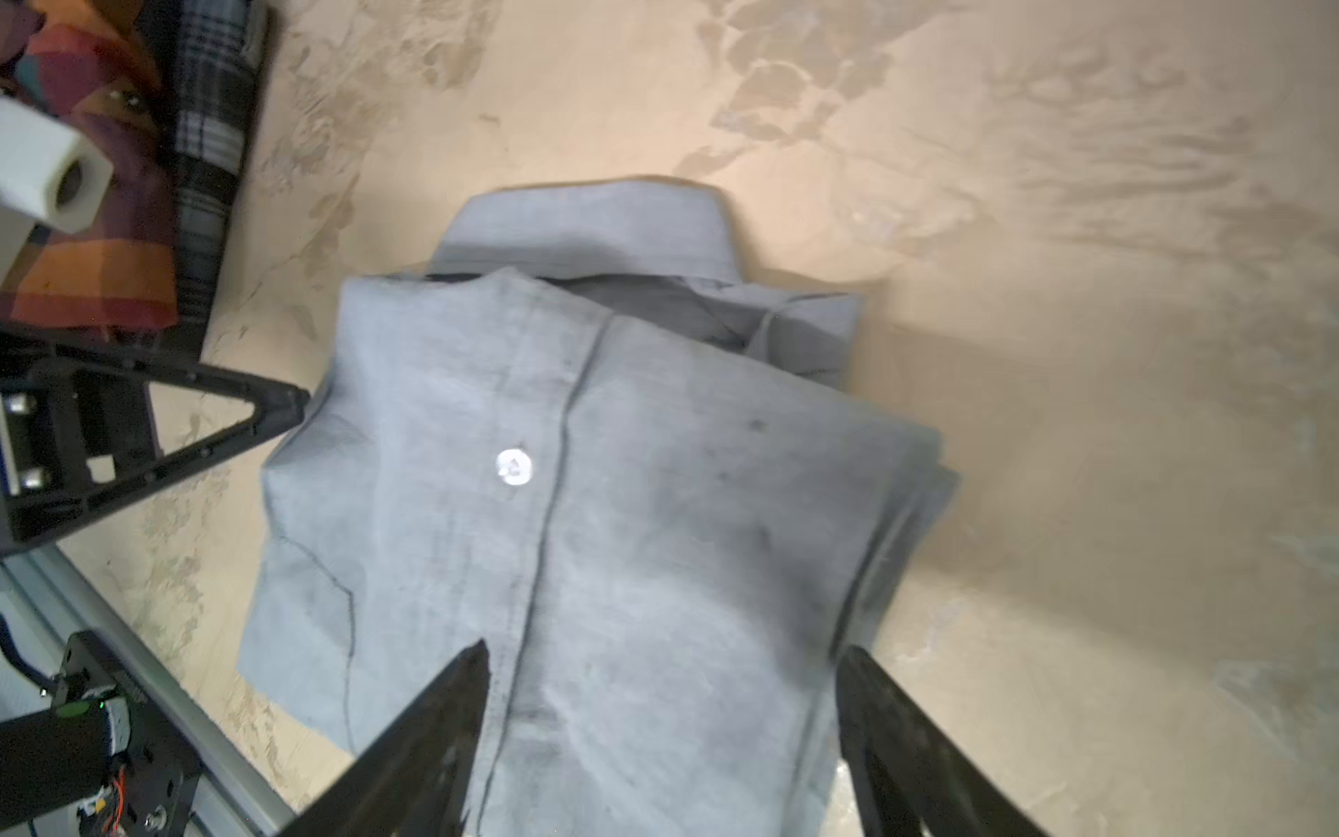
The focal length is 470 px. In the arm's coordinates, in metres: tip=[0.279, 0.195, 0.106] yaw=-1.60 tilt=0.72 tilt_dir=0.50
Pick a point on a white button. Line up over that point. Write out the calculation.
White button: at (513, 466)
Going straight down, the gripper lands at: (725, 618)
Offset right in the picture ≈ -0.066 m
Offset up in the picture ≈ 0.043 m
Picture right, in the arm's axes = (cos(yaw), sin(yaw)) = (cos(-1.60), sin(-1.60)) = (-0.029, -1.000)
Picture up, in the arm's axes = (-sin(yaw), cos(yaw)) = (1.000, -0.029)
Move = offset right × picture right + offset up × picture up = -0.066 × (-0.029, -1.000) + 0.043 × (1.000, -0.029) = (0.045, 0.065) m
Target = tip + move = (0.279, 0.195) + (0.045, 0.065) = (0.324, 0.260) m
Distance to move = √(0.045² + 0.065²) = 0.079 m
Lined up to begin with (within 0.02 m)? 0.079 ≥ 0.02, so no
